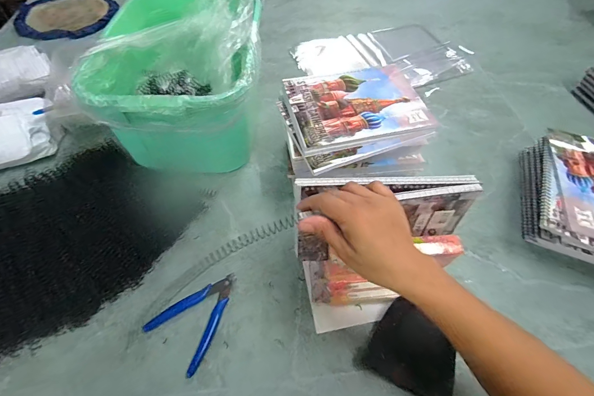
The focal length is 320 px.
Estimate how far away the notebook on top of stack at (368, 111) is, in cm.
49.0
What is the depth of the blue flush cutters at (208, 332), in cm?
42.2
